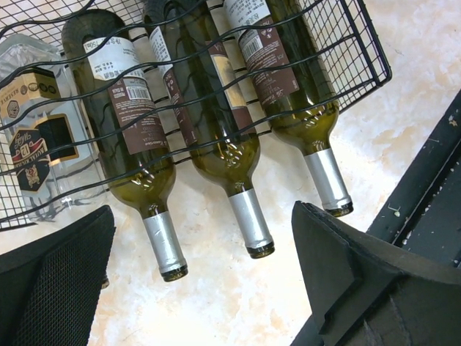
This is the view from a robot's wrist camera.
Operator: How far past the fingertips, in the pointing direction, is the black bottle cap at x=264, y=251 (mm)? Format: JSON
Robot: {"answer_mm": 61}
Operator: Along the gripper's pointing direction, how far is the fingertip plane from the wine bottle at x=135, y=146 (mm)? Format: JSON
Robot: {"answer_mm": 135}
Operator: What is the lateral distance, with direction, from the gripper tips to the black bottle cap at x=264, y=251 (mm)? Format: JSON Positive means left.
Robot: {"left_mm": -58}
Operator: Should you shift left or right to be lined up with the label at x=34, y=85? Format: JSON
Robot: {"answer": "left"}
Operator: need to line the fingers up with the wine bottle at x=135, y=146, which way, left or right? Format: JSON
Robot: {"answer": "left"}
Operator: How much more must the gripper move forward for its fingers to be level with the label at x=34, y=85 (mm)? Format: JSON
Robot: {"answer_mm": 192}
